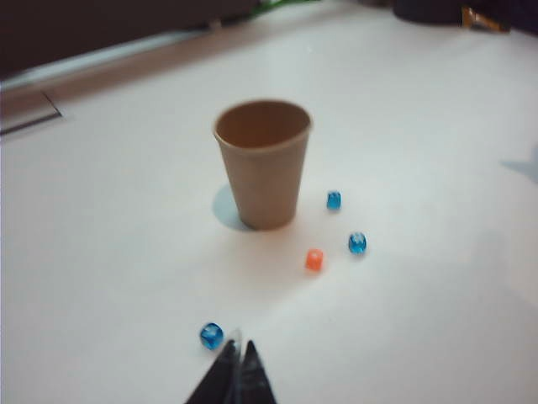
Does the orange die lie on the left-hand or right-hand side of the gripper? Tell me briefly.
Looks like right.
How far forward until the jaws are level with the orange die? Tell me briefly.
Roughly 17.0 centimetres ahead of the tips.
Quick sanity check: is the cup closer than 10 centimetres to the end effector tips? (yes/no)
No.
